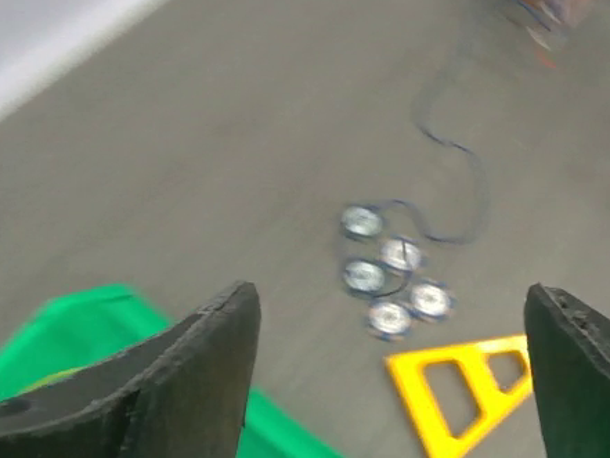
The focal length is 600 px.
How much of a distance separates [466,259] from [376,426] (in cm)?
17.1

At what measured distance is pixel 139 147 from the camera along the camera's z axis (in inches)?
24.16

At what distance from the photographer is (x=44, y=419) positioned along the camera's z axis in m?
0.073

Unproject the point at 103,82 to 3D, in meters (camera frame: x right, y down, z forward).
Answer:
(-0.201, -0.150, 0.651)

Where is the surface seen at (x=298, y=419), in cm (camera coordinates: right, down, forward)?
(-0.3, 15.4, 49.1)

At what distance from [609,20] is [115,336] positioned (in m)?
0.635

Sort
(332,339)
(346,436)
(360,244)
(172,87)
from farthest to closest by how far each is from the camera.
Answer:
(172,87) > (360,244) > (332,339) > (346,436)

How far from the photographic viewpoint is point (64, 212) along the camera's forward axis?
1.923 ft

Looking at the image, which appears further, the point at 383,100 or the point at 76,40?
the point at 76,40

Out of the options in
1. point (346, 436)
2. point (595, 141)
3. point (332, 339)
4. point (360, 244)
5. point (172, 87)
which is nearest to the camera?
point (346, 436)

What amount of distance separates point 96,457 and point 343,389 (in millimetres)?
443

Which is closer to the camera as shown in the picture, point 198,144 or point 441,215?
point 441,215

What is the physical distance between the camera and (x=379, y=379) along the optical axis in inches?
19.70

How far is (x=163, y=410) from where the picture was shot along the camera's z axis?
9.2 centimetres

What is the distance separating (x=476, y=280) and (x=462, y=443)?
147 millimetres

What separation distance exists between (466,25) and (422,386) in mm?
420

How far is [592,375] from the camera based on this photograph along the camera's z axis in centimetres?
9.1

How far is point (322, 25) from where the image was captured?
674 millimetres

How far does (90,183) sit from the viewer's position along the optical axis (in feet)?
1.964

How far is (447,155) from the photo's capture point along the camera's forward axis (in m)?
0.592

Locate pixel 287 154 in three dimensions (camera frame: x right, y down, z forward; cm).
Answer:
(-1.5, -7.4, 60.2)

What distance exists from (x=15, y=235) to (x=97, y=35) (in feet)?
0.776

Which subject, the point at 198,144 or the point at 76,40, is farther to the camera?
the point at 76,40
